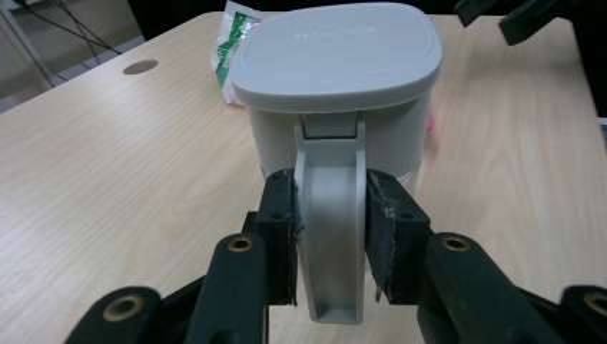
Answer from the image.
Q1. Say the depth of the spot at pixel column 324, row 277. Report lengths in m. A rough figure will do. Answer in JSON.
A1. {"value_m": 0.10}

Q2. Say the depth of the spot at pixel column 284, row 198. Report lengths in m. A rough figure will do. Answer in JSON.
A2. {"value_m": 0.08}

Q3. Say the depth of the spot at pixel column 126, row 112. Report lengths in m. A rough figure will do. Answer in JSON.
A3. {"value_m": 0.34}

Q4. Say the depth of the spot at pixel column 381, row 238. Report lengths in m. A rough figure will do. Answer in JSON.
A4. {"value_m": 0.08}

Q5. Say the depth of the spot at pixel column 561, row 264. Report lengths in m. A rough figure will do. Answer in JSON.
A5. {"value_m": 0.16}

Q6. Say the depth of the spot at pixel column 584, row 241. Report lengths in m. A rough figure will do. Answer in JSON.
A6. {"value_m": 0.17}

